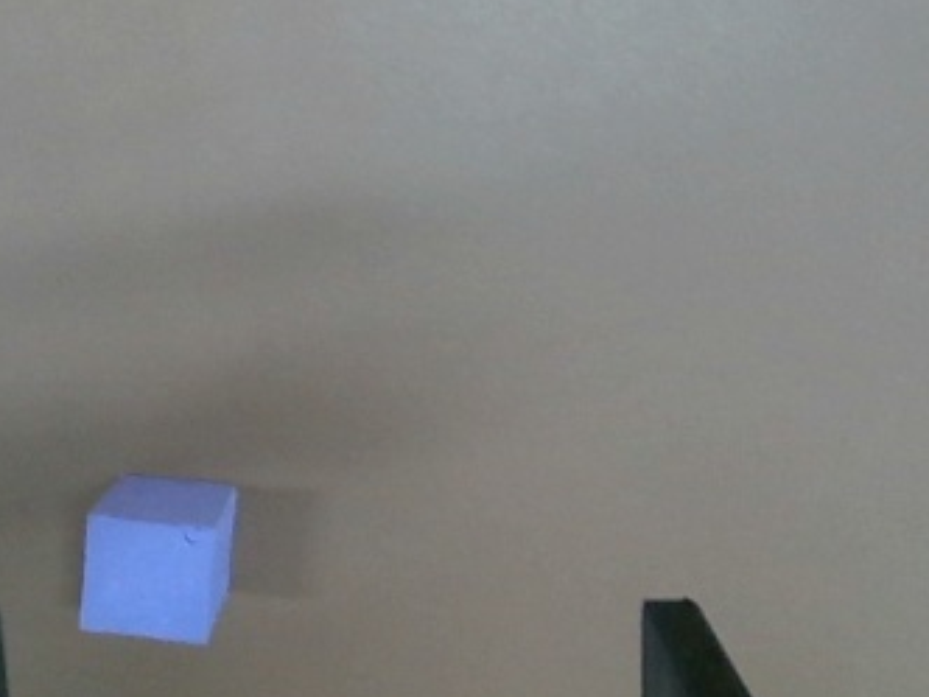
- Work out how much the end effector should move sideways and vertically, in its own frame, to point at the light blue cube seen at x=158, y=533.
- Left by 10.0 centimeters; down by 12.7 centimeters.
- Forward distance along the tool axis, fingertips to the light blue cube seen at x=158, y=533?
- Roughly 33.7 centimeters.
